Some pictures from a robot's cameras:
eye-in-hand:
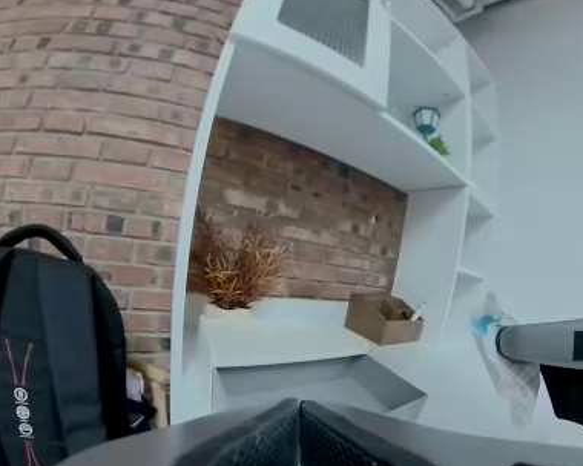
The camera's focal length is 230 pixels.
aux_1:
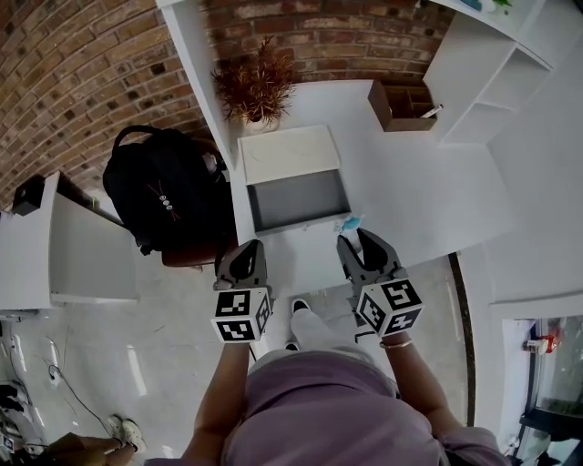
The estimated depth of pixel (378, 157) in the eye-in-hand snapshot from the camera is 0.625 metres.
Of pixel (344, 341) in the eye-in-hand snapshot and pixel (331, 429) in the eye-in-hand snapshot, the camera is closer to pixel (331, 429) in the eye-in-hand snapshot.
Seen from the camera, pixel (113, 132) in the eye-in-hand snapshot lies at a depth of 0.482 metres.
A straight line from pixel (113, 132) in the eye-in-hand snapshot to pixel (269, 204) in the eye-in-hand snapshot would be 0.443 metres long.
